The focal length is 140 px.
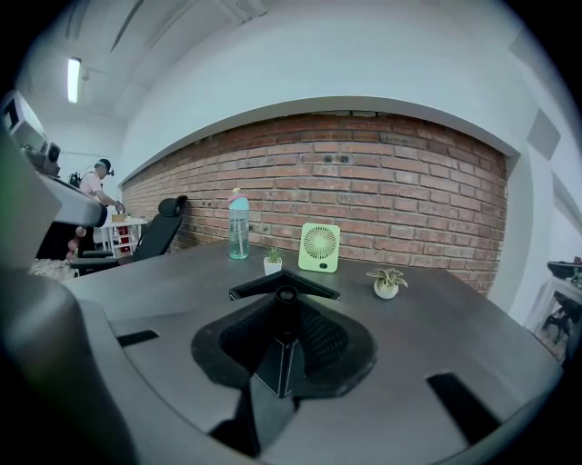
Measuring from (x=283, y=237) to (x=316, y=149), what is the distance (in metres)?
0.45

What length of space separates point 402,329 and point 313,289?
228 mm

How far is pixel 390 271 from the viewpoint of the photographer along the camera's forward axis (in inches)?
11.80

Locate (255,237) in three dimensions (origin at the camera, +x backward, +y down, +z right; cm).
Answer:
(-73.9, 4.5, -18.4)

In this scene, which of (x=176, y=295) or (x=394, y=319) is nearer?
(x=394, y=319)

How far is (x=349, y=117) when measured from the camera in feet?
1.66

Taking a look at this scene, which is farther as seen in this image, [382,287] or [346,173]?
[346,173]

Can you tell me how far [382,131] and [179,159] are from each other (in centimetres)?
145.8

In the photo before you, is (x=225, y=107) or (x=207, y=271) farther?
(x=225, y=107)

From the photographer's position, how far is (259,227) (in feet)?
2.38

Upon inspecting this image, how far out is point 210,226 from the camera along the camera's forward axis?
2.796ft

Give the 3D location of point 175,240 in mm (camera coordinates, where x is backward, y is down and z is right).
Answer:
(-1053, 101, -1058)

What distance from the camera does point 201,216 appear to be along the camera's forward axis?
2.878ft

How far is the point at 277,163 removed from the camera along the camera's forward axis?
64.9 centimetres

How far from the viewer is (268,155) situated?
660 mm

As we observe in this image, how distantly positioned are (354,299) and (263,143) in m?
0.79

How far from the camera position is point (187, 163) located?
2.923 feet

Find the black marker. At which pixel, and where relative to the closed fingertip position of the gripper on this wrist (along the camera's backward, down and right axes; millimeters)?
(286,298), offset (6, 1, 5)
